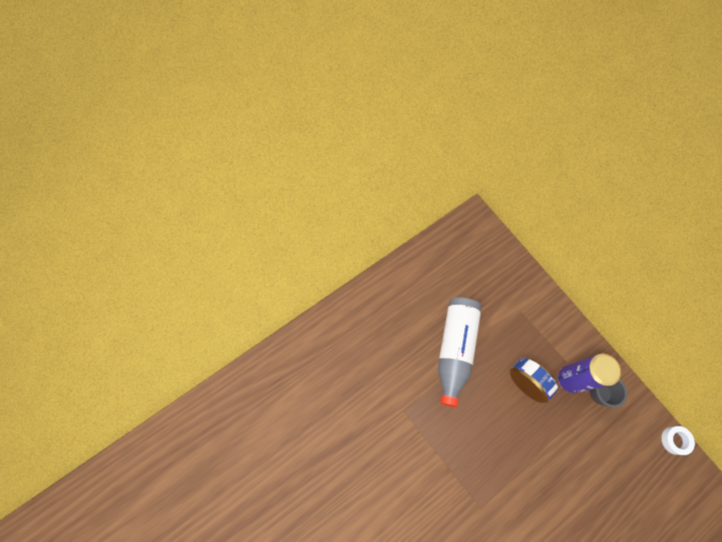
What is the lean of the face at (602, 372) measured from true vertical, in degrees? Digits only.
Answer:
89
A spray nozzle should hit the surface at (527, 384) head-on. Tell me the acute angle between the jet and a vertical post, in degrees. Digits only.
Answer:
89
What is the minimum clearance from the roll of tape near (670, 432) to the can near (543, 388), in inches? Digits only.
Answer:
9.0
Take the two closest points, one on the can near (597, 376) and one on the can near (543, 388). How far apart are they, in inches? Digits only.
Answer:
1.2
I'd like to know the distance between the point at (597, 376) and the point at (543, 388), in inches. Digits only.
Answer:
3.6
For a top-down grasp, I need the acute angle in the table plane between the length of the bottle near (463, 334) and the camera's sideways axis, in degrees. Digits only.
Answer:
77
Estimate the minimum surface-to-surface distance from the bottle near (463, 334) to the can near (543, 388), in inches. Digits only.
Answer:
2.8
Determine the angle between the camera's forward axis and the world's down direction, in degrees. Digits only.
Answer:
19
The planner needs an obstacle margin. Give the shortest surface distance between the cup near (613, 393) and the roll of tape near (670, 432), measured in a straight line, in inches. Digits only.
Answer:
4.1
